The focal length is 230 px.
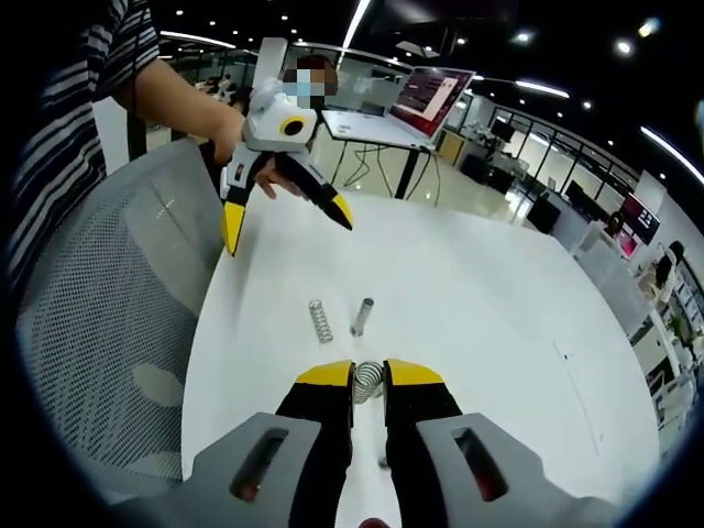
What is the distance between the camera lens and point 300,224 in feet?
1.34

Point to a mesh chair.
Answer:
(99, 330)

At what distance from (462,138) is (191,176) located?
526.5cm

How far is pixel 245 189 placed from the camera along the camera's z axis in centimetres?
20.6

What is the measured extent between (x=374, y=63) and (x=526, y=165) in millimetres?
4082

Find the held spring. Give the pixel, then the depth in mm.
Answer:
[369,373], 115 mm

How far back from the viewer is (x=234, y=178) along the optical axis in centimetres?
20.1

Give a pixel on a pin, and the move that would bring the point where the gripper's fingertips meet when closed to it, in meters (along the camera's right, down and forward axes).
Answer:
[364, 314], offset (0.000, -0.008, 0.111)

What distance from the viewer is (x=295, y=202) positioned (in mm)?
464

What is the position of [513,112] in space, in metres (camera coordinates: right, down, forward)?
(3.809, -3.722, 3.981)

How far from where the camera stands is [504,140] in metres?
3.65

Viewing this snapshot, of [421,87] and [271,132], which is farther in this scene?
[421,87]

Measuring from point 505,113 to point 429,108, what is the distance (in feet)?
19.60

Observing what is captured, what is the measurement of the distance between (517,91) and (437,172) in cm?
358.2

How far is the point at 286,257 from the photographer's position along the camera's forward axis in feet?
1.11

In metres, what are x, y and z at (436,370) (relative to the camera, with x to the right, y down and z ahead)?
(0.091, 0.130, 0.249)

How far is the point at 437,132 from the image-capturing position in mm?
495

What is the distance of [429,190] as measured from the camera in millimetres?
3088

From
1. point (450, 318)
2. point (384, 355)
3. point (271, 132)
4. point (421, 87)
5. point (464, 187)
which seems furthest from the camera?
point (464, 187)

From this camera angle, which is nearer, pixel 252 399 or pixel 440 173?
pixel 252 399
